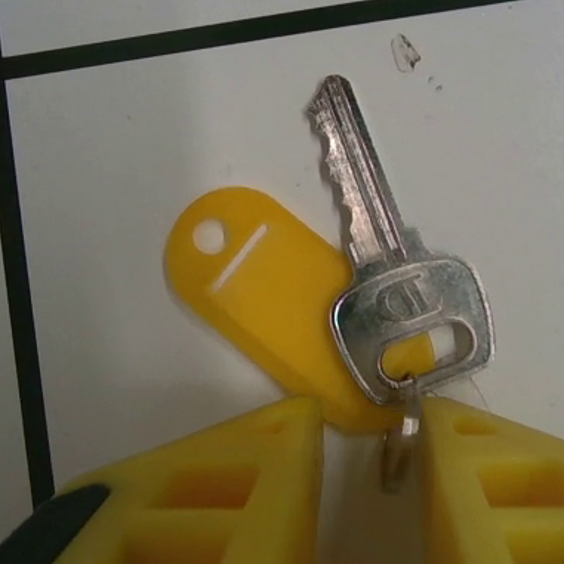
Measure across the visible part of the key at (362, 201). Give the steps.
Real size ≈ 5.2 cm
Endpoints: (318, 90), (437, 385)
Apparent size = √((437 − 318)² + (385 − 90)²) = 318 px
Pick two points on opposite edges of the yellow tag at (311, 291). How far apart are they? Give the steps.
Real size ≈ 2.2 cm
Endpoints: (253, 361), (343, 254)
Apparent size = √((343 − 253)² + (361 − 254)²) = 140 px
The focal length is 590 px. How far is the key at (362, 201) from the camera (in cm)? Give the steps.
Distance = focal length × real size / apparent size = 590 × 5.2 / 318 = 9.6 cm
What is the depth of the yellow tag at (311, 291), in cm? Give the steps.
Distance = focal length × real size / apparent size = 590 × 2.2 / 140 = 9.3 cm
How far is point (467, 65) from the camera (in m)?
0.097
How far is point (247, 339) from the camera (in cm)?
9.4
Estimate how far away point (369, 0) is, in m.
0.097
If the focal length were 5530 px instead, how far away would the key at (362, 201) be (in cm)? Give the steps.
Distance = focal length × real size / apparent size = 5530 × 5.2 / 318 = 90.4 cm
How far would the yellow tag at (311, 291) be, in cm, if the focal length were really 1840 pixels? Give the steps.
Distance = focal length × real size / apparent size = 1840 × 2.2 / 140 = 28.9 cm
